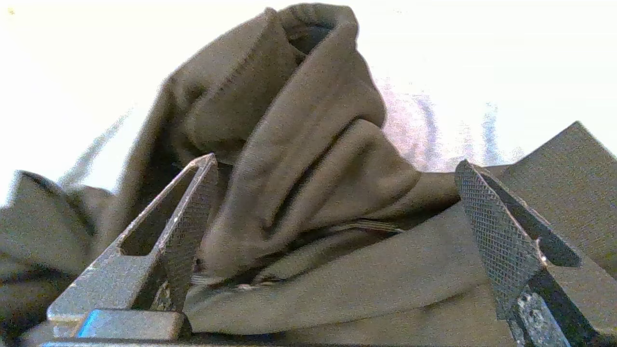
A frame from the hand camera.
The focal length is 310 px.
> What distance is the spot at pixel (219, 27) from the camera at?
35.0cm
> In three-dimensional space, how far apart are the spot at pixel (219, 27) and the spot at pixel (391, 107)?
21.5cm
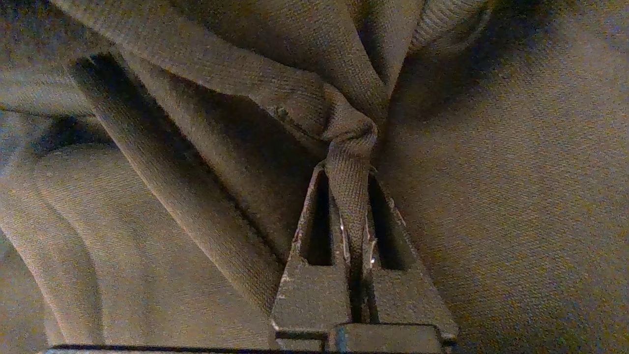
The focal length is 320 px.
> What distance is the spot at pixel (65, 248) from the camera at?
15.3cm
